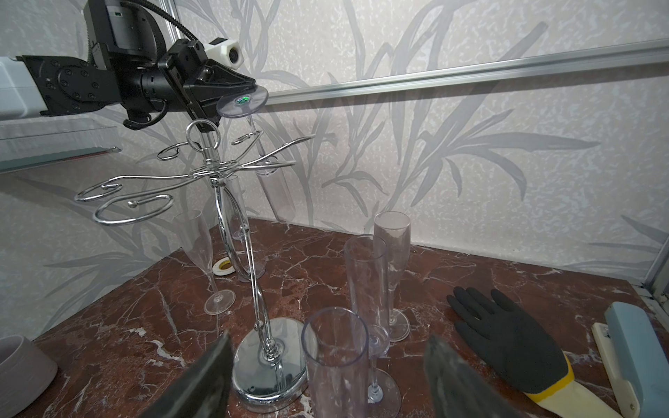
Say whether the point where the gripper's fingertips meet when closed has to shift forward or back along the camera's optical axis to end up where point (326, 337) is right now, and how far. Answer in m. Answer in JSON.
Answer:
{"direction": "forward", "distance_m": 0.092}

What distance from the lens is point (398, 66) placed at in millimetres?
537

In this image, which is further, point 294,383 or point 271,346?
point 271,346

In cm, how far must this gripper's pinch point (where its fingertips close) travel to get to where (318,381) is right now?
8.3

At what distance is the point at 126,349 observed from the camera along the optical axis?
0.46 m

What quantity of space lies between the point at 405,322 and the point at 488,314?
0.14 meters

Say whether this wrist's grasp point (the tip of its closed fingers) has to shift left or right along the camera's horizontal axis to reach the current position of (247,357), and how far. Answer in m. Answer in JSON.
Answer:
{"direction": "left", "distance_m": 0.131}

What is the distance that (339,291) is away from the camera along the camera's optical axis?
1.744 feet

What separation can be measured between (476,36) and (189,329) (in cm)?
79.8

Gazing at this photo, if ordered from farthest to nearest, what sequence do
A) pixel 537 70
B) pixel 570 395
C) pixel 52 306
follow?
pixel 52 306 → pixel 537 70 → pixel 570 395

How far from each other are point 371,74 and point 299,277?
49.8 cm

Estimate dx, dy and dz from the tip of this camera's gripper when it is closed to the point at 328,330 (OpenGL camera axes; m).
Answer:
(0.003, -0.038, -0.091)

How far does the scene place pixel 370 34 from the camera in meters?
0.54

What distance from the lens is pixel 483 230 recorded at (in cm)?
59.6

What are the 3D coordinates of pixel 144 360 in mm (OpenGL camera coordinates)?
(-339, -263, -439)

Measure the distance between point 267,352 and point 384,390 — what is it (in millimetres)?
191

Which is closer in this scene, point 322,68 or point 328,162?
point 322,68

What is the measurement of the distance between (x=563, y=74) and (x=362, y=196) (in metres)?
0.47

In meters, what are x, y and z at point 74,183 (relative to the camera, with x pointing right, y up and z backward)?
(-0.638, 0.065, -0.596)

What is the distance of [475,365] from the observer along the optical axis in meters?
0.37

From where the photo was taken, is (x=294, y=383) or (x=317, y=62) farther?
(x=317, y=62)

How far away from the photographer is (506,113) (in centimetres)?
48.6

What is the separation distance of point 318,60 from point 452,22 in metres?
0.31

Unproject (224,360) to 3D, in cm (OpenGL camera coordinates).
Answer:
(-3.7, -5.1, -8.5)

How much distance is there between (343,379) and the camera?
15.1cm

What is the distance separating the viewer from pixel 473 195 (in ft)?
1.89

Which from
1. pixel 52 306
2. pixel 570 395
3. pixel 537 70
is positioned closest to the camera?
pixel 570 395
